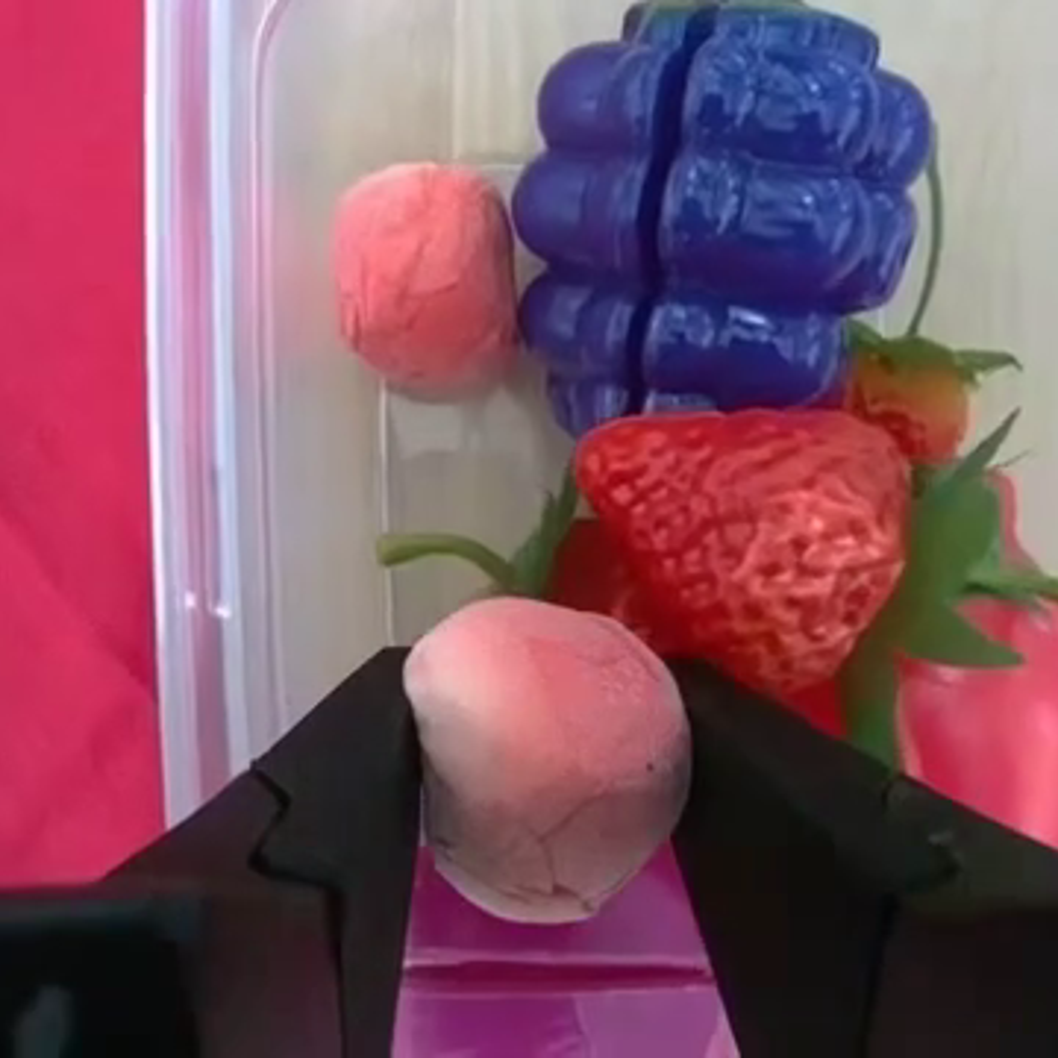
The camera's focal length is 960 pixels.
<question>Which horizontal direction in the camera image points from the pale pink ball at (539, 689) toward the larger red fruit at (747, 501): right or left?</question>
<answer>right</answer>
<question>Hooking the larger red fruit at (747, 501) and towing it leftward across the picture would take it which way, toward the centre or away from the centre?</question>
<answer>toward the centre</answer>
